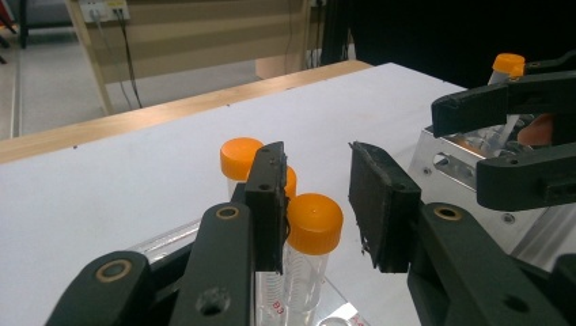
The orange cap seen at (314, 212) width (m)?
To fit around the orange cap seen at (314, 212), the fingers should spread 0.018 metres.
